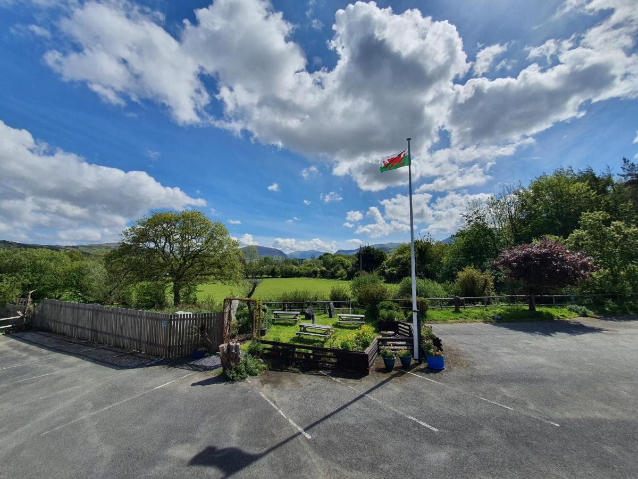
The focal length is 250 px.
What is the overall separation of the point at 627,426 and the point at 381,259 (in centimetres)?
6278

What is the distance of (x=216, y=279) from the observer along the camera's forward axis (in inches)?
848

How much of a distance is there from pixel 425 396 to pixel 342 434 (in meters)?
2.98

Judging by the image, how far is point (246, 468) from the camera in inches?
175

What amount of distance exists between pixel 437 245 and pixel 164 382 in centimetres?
4020

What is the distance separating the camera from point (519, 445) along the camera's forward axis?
500 centimetres

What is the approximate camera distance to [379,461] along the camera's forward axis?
462 centimetres

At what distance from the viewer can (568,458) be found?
4.63 m

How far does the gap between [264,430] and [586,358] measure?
12.3m

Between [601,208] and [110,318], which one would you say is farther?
[601,208]

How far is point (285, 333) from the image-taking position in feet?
46.6

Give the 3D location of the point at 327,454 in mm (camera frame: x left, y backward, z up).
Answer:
(-157, -4793, -4086)

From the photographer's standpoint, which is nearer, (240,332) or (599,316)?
(240,332)

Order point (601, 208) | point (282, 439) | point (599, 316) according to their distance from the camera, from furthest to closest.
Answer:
point (601, 208), point (599, 316), point (282, 439)

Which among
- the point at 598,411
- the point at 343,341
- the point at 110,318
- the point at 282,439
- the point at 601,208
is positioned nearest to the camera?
the point at 282,439

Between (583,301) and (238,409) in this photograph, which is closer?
(238,409)

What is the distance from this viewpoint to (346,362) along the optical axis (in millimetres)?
8930

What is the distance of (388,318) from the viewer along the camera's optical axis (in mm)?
14211

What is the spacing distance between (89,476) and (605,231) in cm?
3107

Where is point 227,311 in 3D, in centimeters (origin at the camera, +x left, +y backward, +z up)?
(432, -1189, -337)

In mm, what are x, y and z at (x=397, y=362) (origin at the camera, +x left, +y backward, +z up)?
(-2995, -9570, -4649)

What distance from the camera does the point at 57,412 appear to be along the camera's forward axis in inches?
253

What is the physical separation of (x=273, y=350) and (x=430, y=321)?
37.0 ft
